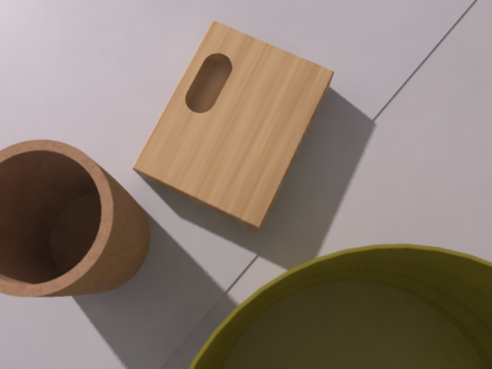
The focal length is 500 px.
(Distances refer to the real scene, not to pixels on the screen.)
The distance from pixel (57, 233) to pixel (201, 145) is 8.6 cm.
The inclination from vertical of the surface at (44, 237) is 3°.
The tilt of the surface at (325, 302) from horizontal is 0°.
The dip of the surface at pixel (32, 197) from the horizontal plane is 89°.
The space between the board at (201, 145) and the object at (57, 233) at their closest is 1.0 cm.
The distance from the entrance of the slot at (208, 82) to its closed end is 0.9 cm.
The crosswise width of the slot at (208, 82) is 1.5 cm.
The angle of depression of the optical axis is 77°.
